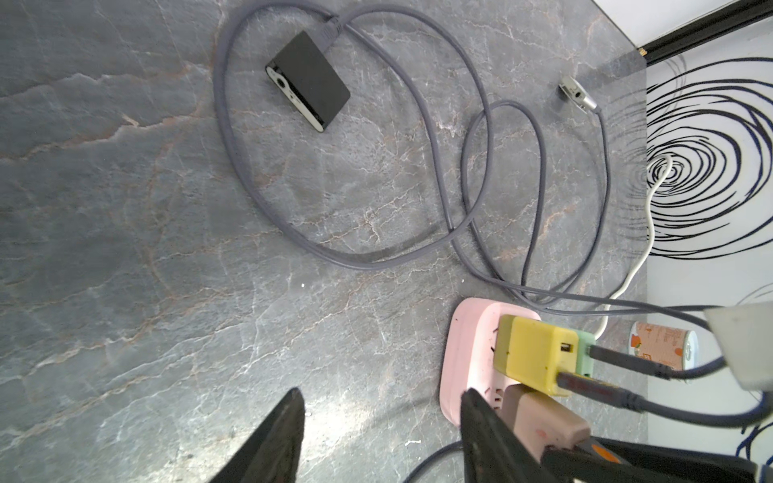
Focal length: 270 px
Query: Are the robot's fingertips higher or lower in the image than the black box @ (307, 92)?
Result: lower
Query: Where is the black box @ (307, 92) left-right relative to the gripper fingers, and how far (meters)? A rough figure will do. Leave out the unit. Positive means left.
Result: 0.04
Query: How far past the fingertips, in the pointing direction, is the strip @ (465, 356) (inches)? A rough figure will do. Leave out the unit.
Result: 3
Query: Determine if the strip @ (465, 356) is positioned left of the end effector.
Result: nope
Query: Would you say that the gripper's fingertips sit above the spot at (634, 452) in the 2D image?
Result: yep
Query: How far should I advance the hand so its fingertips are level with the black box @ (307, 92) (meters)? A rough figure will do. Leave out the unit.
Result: 0.11
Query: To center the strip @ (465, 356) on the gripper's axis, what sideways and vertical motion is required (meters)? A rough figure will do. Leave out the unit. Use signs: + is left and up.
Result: (-0.06, -0.07)
